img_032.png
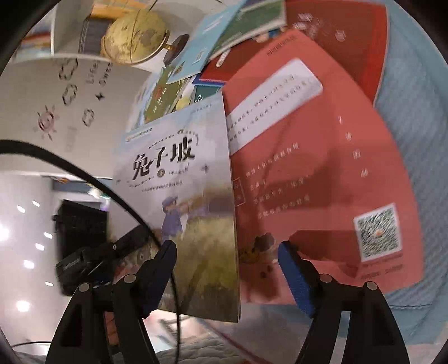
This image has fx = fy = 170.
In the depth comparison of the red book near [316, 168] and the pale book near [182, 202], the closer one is the red book.
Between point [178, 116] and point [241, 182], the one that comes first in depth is point [241, 182].
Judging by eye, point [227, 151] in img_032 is 15 centimeters from the camera.
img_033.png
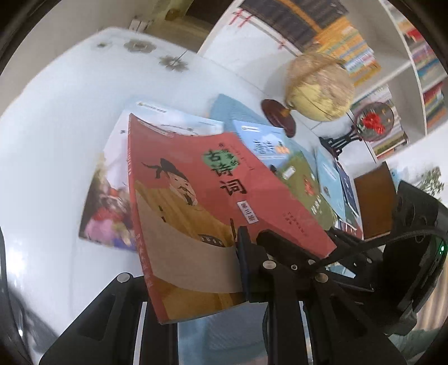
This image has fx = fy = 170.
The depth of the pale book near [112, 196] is 16 centimeters.
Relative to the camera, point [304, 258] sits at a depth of 10 centimeters.
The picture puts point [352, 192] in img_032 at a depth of 9 centimeters.
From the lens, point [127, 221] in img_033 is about 16 centimeters away.
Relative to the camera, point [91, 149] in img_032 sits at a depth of 126 centimeters.
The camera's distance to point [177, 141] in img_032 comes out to 18 centimeters.
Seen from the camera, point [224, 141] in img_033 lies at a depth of 23 centimeters.
